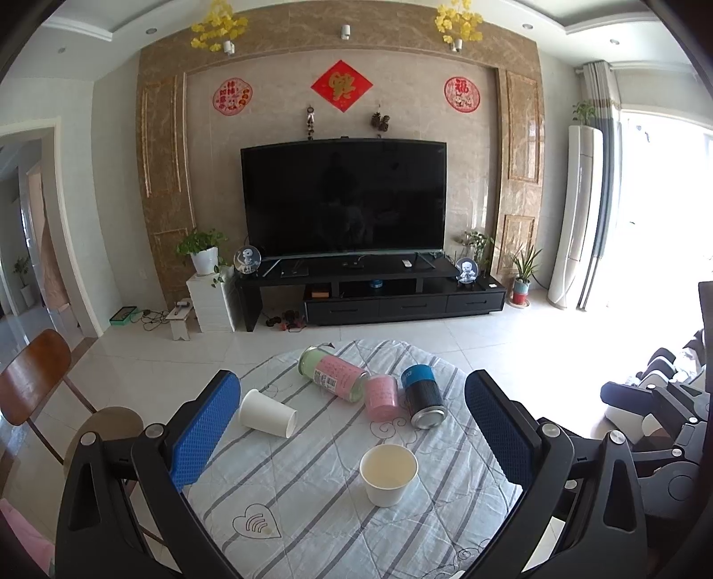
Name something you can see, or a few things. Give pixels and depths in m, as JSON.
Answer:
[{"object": "round table", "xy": [312, 512], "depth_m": 0.294}]

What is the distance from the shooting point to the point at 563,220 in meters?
1.906

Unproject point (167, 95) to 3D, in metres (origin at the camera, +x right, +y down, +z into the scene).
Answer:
(-1.395, -1.512, 1.321)

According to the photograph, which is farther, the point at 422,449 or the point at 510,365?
the point at 510,365

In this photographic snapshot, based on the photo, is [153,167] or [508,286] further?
[508,286]

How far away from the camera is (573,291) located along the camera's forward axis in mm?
1969

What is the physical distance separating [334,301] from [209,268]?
2.988ft

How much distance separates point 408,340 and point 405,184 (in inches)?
42.13

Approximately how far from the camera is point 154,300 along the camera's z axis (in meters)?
2.218

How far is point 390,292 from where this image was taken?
194.2 centimetres

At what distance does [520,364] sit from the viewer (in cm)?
150.1

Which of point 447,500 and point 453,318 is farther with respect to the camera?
point 453,318

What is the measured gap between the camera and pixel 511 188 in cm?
185.8

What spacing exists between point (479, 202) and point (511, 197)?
0.960 ft

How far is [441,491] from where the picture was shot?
31.3cm

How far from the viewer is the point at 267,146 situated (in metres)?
1.580

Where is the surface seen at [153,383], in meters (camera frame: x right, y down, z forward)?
(-1.298, 0.597, 1.395)

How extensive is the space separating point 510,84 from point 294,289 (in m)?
2.557
